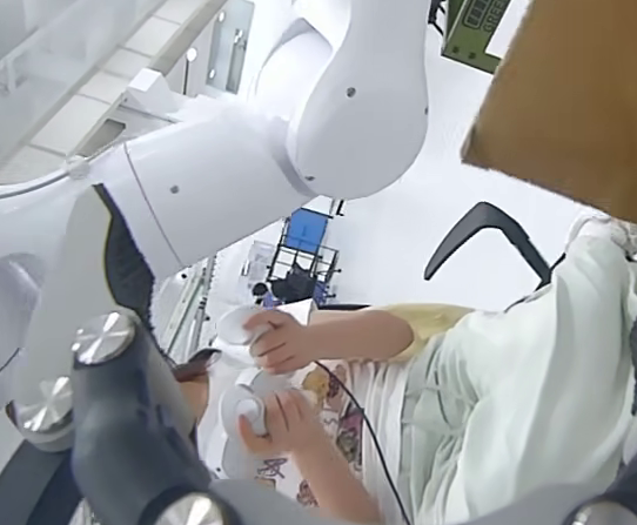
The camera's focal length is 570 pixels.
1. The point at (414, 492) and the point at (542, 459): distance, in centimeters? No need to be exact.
32 centimeters
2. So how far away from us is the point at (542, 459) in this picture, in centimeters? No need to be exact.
49 centimeters
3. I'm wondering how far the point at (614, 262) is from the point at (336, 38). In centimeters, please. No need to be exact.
45 centimeters
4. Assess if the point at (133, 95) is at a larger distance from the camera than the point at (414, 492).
Yes
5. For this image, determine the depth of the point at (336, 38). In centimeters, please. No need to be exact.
31 centimeters
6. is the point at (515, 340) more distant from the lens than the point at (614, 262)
Yes
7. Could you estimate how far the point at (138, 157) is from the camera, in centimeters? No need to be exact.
36 centimeters
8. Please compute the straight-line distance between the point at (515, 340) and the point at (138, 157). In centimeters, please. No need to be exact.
51 centimeters
